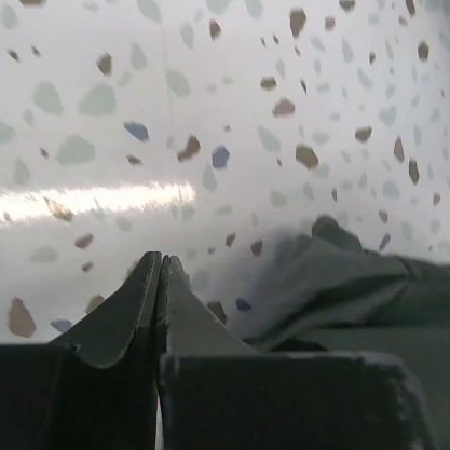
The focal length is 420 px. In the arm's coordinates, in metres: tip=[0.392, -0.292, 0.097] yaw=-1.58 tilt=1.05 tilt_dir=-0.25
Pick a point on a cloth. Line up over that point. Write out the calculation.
Cloth: at (332, 294)
Going straight down, the gripper lands at: (102, 262)
Error right in the image ≈ 0.131 m
Error up in the image ≈ -0.018 m
Image right, in the arm's axes = (cos(yaw), sin(yaw)) = (cos(-1.58), sin(-1.58)) = (-0.009, -1.000)
Image up, in the arm's axes = (-sin(yaw), cos(yaw)) = (1.000, -0.009)
Move = error right × image right + error up × image up = 0.131 × (-0.009, -1.000) + (-0.018) × (1.000, -0.009) = (-0.019, -0.131) m
Goal = tip + move = (0.392, -0.292) + (-0.019, -0.131) = (0.373, -0.423) m
Distance to move = √((-0.019)² + (-0.131)²) = 0.132 m
Lined up already (within 0.02 m)? 0.132 ≥ 0.02, so no
